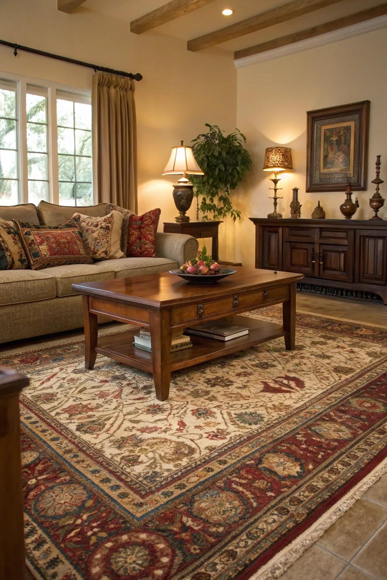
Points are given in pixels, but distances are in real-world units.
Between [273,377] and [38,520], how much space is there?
60.8 inches

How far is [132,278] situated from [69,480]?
5.07 ft

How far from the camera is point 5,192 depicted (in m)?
4.52

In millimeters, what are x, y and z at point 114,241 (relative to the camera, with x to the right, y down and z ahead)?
(-687, -418, 4207)

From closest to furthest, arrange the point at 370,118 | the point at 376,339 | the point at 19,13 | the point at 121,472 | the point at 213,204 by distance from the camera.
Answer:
the point at 121,472, the point at 376,339, the point at 19,13, the point at 370,118, the point at 213,204

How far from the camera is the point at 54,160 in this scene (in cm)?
479

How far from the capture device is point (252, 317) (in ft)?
13.5

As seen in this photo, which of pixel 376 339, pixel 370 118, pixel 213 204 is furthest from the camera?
pixel 213 204

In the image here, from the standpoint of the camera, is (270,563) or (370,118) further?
(370,118)

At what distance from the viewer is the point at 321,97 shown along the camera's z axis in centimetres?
558

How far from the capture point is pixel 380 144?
5.09 m

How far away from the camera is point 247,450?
1.87 metres

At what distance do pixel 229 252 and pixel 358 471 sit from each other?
5.22 meters

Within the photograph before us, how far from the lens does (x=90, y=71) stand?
492cm

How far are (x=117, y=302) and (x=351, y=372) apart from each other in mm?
1373

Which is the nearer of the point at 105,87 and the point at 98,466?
the point at 98,466

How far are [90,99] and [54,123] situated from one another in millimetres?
515

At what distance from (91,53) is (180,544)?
485 centimetres

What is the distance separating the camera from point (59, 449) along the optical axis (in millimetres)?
1882

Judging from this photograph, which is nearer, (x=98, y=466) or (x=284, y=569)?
(x=284, y=569)

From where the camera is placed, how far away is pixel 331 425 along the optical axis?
2.09 meters

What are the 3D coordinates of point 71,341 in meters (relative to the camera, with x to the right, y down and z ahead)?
(-0.86, 0.36, 3.43)

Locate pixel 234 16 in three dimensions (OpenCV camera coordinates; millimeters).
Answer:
(439, -2906, 5137)
